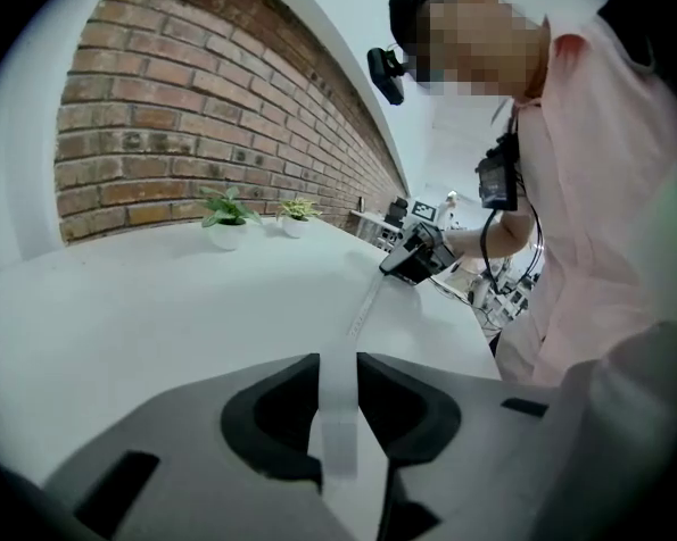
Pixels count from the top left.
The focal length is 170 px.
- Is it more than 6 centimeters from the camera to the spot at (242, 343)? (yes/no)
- Yes.
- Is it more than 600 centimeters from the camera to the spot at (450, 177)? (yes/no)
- No.
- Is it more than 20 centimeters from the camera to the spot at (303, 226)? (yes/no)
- Yes.
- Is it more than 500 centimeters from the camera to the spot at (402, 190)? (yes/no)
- No.
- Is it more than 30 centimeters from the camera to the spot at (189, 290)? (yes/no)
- No.
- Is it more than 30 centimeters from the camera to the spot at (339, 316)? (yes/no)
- No.
